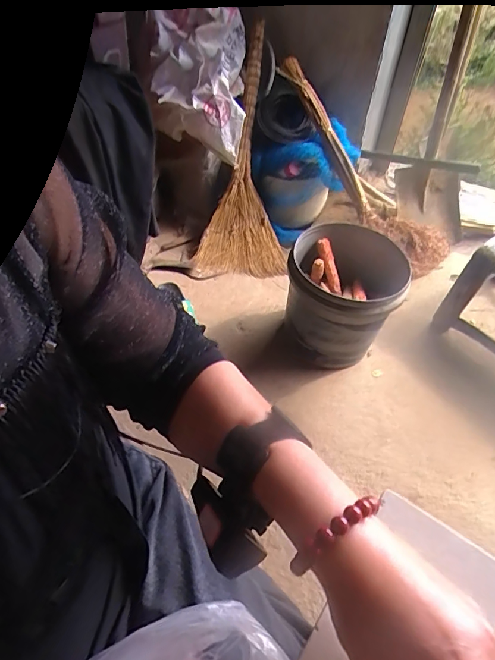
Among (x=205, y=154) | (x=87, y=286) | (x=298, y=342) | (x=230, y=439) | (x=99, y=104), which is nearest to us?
(x=87, y=286)

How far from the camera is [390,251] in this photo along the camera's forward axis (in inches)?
39.19

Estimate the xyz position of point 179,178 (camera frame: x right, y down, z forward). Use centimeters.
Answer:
(-21.8, -48.7, 133.8)

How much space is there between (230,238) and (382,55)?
2.164 feet

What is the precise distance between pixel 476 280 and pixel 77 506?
3.501ft

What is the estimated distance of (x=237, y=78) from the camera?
3.829 ft

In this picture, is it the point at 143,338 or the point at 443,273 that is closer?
the point at 143,338

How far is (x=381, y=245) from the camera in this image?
1004mm

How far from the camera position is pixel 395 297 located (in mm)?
869

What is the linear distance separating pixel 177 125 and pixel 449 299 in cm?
86.8

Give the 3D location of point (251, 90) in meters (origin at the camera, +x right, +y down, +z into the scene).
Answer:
(0.011, -0.666, 1.160)

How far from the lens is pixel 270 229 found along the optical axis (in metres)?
1.271

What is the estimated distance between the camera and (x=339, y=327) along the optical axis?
91.9cm

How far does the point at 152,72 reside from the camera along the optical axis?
1.102m

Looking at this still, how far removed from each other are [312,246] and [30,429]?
2.912ft

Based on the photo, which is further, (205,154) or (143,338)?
(205,154)

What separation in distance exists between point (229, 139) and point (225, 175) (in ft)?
0.384

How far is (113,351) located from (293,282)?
671 millimetres

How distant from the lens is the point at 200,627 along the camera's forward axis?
11.20 inches

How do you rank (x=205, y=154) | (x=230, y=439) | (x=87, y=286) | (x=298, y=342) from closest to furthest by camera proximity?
(x=87, y=286) → (x=230, y=439) → (x=298, y=342) → (x=205, y=154)

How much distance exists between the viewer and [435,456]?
943 millimetres

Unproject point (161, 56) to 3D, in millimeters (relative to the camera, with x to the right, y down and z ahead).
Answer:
(-221, -704, 1074)

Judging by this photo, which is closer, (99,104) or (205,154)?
(99,104)
